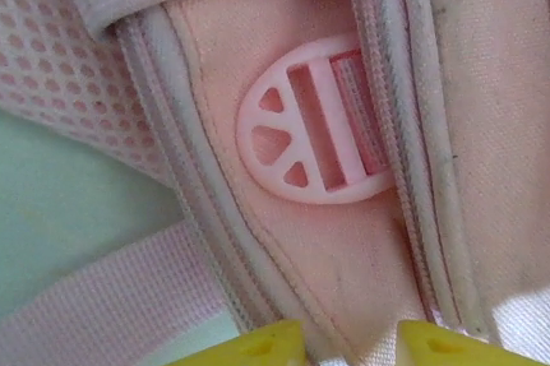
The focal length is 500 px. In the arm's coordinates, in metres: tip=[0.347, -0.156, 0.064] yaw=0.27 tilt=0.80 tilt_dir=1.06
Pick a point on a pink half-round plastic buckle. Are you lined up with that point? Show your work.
Pink half-round plastic buckle: at (315, 129)
Spot straight below the gripper: (345, 341)
Error right in the image ≈ -0.003 m
Error up in the image ≈ 0.041 m
Image right, in the arm's axes = (cos(yaw), sin(yaw)) = (cos(0.27), sin(0.27)) = (0.964, 0.267)
Image up, in the arm's axes = (-sin(yaw), cos(yaw)) = (-0.267, 0.964)
Move = error right × image right + error up × image up = -0.003 × (0.964, 0.267) + 0.041 × (-0.267, 0.964) = (-0.014, 0.039) m
Target = tip + move = (0.347, -0.156) + (-0.014, 0.039) = (0.333, -0.117) m
Distance to move = √((-0.014)² + 0.039²) = 0.041 m
Lined up (within 0.02 m)? 0.041 ≥ 0.02, so no
